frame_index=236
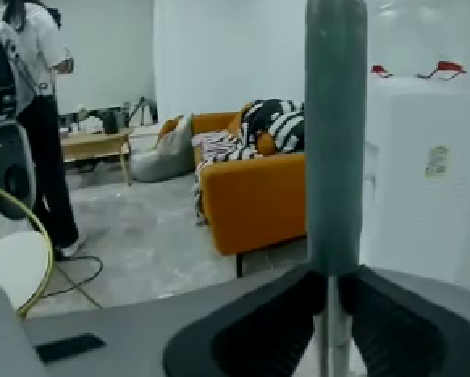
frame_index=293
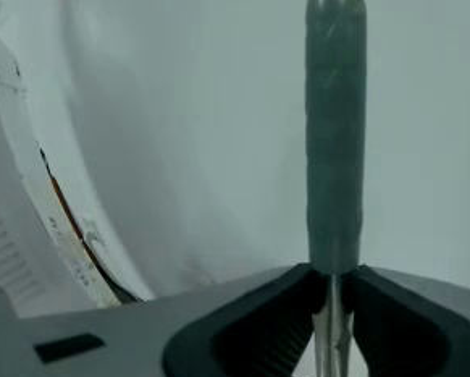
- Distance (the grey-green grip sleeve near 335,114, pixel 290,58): 11 centimetres.
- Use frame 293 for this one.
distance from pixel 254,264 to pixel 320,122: 27 centimetres.
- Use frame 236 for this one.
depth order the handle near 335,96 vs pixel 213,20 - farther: Pixel 213,20.
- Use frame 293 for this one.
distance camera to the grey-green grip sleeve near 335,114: 7 centimetres.
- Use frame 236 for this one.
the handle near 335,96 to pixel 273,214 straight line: 100 centimetres.
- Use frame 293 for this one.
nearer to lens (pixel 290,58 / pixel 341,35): Pixel 341,35.
